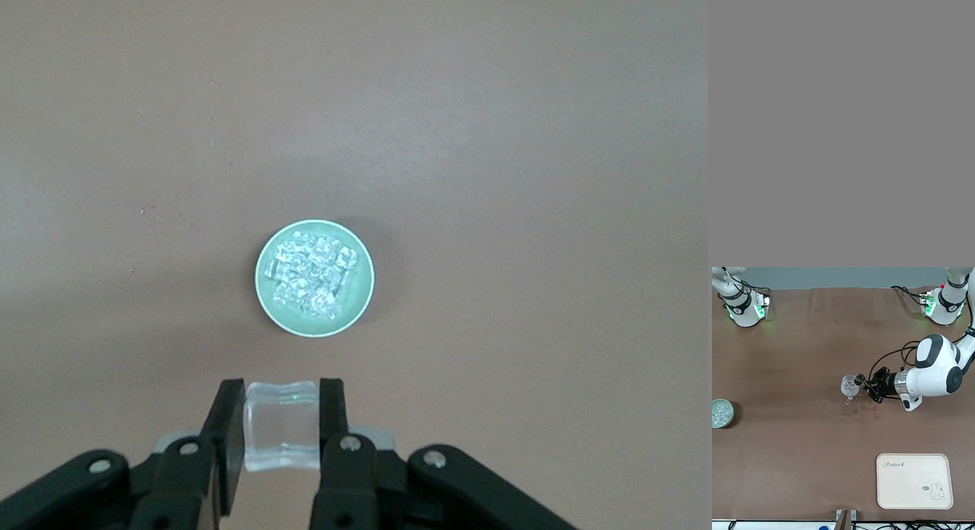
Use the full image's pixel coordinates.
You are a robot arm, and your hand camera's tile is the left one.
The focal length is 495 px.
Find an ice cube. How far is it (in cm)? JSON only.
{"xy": [280, 426], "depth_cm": 16.1}
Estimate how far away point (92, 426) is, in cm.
62.3
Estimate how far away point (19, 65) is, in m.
0.597
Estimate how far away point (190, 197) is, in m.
0.607
